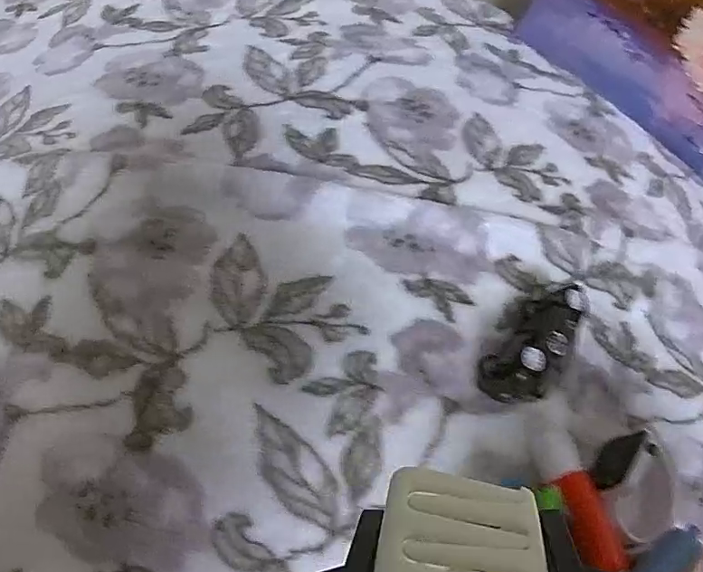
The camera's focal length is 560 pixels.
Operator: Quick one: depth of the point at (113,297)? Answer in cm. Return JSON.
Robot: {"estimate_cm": 25}
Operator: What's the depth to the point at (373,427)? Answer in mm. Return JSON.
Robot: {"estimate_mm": 236}
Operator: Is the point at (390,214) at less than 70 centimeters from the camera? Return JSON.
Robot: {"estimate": true}
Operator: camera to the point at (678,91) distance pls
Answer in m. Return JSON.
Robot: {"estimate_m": 0.37}
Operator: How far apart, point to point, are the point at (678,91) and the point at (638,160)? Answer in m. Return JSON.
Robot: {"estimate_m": 0.07}
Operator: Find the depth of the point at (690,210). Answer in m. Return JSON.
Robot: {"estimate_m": 0.36}
